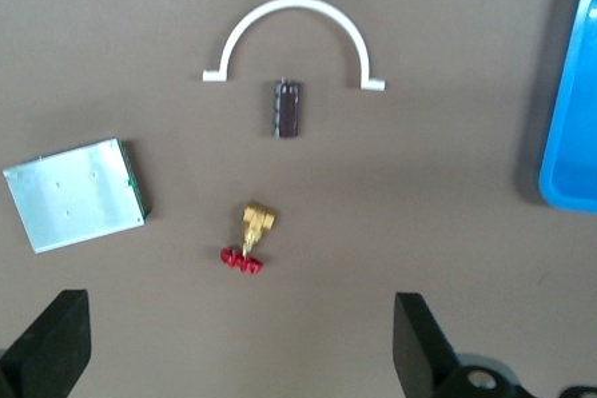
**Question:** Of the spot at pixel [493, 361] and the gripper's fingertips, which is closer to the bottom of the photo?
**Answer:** The spot at pixel [493, 361] is nearer the bottom of the photo than the gripper's fingertips.

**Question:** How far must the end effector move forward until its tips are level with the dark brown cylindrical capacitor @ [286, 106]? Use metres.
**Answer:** Roughly 0.41 m ahead of the tips.

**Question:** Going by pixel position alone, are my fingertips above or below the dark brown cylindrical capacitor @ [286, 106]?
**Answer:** In the image, the fingertips are below the dark brown cylindrical capacitor @ [286, 106].

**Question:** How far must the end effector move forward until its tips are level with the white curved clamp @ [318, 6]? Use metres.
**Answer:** Roughly 0.40 m ahead of the tips.

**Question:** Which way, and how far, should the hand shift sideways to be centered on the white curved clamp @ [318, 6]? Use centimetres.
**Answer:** 6 cm right.

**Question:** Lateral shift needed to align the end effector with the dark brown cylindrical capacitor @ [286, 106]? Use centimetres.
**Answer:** 2 cm right, roughly.

